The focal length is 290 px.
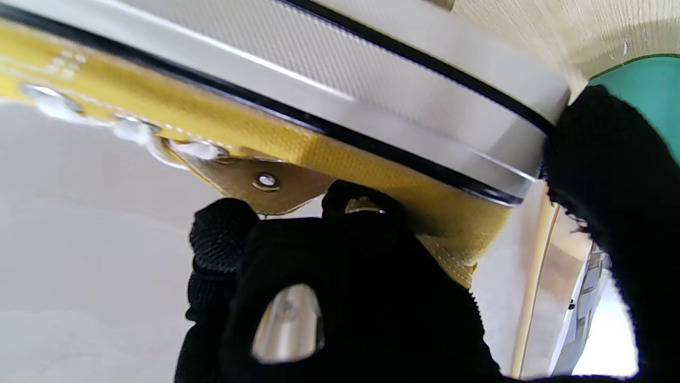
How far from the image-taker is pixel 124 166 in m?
0.245

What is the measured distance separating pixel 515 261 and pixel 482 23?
0.644 m

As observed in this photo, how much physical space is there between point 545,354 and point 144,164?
125.8cm

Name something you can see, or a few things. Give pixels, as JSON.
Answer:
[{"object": "yellow shoe", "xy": [297, 144]}]

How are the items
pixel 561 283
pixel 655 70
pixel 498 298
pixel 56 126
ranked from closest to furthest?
pixel 56 126 → pixel 655 70 → pixel 498 298 → pixel 561 283

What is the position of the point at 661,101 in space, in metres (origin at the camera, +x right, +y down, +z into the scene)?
(0.393, -0.109, 0.354)

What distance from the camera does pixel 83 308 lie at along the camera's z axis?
240mm

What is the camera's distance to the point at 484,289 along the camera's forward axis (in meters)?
0.712

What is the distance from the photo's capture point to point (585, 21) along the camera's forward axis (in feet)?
1.068

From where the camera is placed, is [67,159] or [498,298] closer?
[67,159]

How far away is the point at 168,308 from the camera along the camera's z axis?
27.7cm

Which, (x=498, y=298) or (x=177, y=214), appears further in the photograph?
(x=498, y=298)

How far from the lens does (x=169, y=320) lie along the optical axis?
0.914 ft

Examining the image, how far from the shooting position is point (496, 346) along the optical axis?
793 millimetres

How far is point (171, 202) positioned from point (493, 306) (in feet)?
2.560

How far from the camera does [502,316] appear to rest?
782 mm

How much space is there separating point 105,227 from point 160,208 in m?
0.042

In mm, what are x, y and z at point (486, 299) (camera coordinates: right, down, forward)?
(349, 276, 724)
